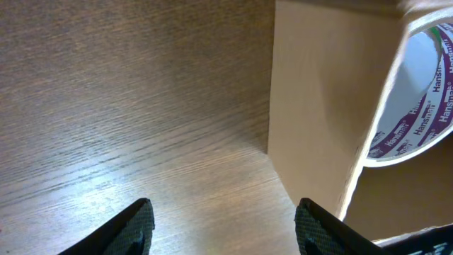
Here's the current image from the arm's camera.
viewer distance to the whitish tape roll near (403, 139): 149mm.
sideways offset of the whitish tape roll near (403, 139) from fingertips: Right 117mm.
